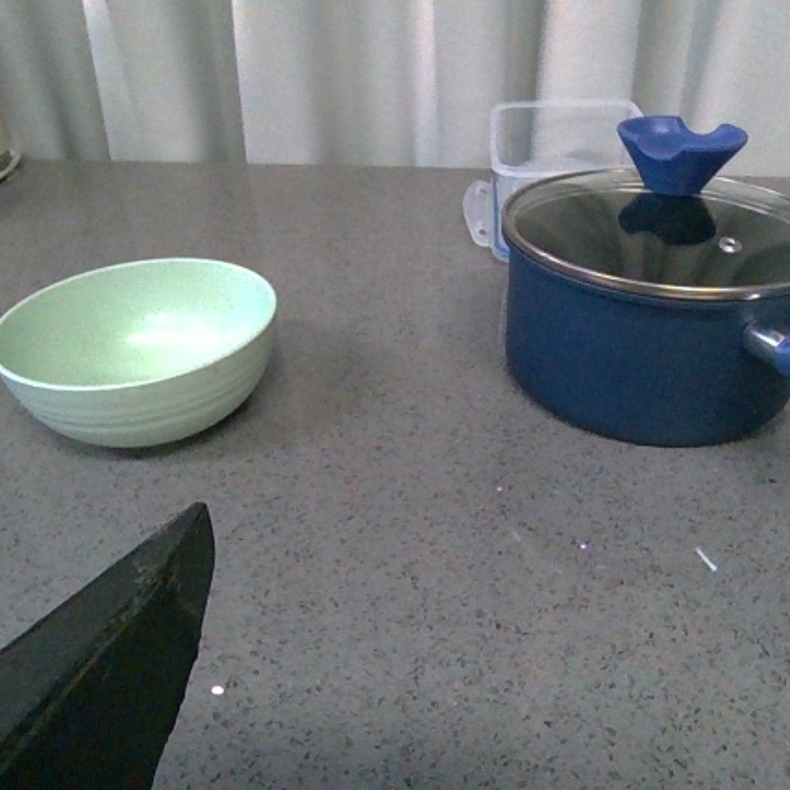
Suppose you drive the end effector forward by 6 inches. Would you still come up short of the green bowl located at (135, 354)? Reply YES or NO.

YES.

For alignment with the green bowl located at (135, 354), is a left correction of the hand required? Reply YES or NO.

YES.

